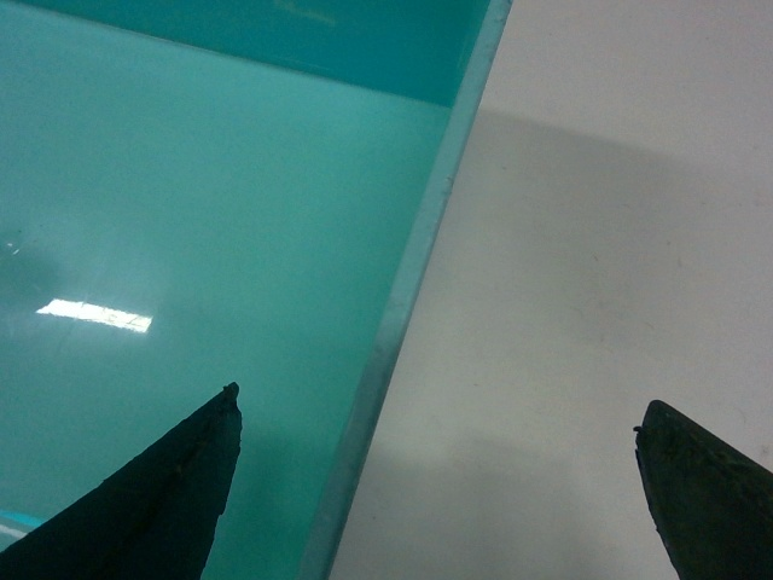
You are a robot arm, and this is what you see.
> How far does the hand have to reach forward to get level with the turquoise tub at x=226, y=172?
About 105 mm
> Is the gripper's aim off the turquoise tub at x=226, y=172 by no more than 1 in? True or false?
False
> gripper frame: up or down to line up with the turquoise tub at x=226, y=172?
Up
